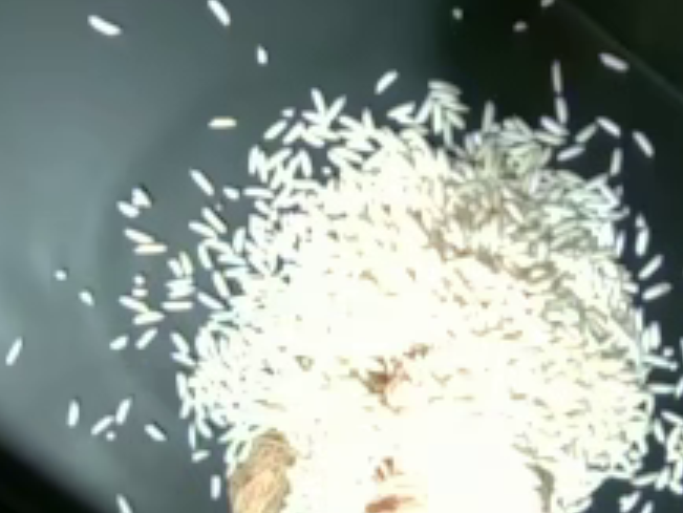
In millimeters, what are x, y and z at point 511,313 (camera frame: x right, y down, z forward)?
(37, 12, 225)

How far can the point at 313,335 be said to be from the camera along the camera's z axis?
228 mm

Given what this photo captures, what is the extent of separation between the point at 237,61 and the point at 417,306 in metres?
0.066

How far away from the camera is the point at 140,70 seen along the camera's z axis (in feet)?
0.716

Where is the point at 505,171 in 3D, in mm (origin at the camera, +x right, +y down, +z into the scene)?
(35, -18, 220)

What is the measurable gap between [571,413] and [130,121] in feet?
0.383

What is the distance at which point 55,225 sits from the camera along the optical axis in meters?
0.226

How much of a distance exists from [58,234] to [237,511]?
2.99 inches

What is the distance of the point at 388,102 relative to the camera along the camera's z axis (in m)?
0.218

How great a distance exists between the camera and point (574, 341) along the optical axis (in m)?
0.226

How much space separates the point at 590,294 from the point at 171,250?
3.64 inches

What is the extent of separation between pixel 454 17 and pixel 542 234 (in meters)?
0.050

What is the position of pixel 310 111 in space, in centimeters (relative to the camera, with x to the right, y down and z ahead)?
(-0.7, -3.1, 21.9)

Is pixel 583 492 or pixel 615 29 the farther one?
pixel 583 492

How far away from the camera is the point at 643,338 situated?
22.7 centimetres

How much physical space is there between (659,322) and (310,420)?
8.1cm

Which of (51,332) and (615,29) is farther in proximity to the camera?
(51,332)

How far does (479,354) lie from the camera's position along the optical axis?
0.744 feet

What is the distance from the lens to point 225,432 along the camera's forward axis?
0.772 ft

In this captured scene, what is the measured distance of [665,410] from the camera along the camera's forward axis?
0.760 feet
